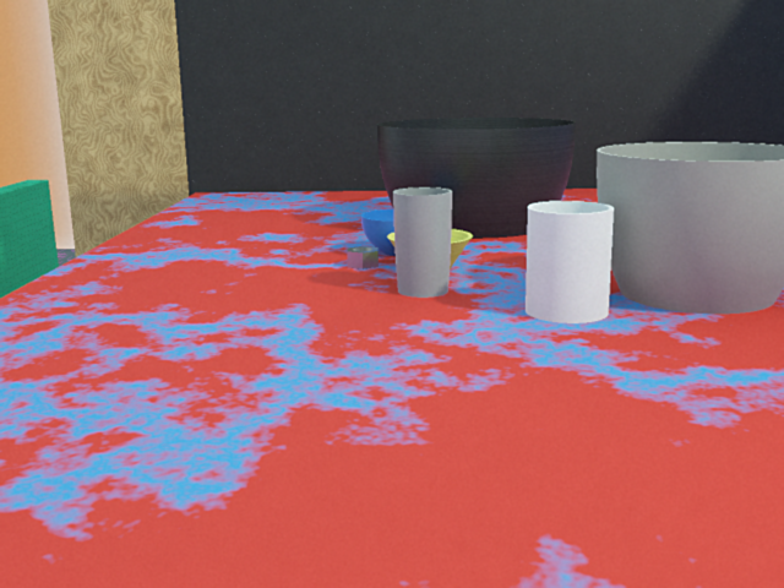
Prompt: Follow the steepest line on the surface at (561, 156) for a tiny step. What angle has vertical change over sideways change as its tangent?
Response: 84°

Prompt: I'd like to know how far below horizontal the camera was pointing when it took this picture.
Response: 15°

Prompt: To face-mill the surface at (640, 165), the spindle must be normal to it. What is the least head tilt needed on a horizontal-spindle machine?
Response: 1°

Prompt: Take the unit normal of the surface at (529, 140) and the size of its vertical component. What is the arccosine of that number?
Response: 89°

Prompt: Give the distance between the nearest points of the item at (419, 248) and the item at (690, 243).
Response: 12.8cm

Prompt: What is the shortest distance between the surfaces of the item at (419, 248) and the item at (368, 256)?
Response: 8.6cm

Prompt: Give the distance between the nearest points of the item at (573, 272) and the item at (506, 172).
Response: 23.2cm

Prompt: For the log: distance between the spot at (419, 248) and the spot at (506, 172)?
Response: 27.6cm

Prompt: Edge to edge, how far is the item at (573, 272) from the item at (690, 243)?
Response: 1.2cm

